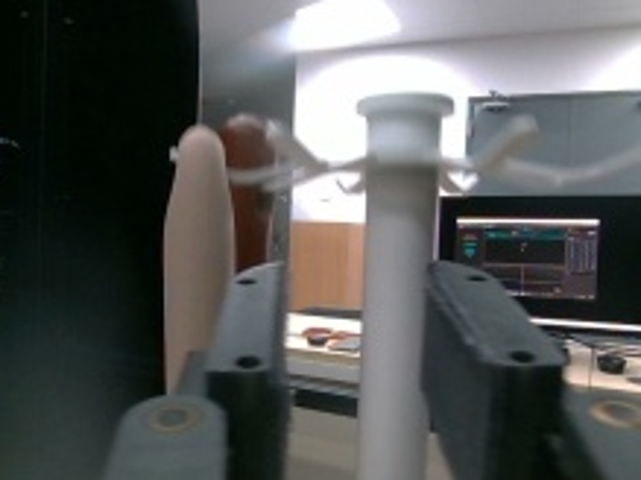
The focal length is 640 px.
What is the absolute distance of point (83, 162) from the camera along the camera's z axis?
147.4 centimetres

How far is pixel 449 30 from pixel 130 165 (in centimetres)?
330.3

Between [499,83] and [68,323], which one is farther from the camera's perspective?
[499,83]

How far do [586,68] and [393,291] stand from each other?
4354mm

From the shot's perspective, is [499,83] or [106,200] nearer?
[106,200]

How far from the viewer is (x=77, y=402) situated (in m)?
1.465

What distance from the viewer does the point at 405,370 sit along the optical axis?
152 millimetres

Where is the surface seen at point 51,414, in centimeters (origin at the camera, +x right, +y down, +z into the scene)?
(-65.0, 42.1, 149.0)

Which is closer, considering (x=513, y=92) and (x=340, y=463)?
(x=340, y=463)

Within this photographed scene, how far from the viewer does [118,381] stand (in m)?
1.414

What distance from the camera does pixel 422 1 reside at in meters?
3.852

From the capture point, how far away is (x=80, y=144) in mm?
1480

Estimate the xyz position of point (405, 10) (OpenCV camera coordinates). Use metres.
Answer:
(0.514, -1.397, 3.980)

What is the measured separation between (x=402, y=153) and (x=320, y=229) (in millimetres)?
4238

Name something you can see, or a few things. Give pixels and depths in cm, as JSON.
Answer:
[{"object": "white pole", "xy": [393, 367], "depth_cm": 15.2}]

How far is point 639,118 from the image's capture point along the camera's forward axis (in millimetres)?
3845

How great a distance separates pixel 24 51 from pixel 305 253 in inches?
120.27

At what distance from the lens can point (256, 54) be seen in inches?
175.78
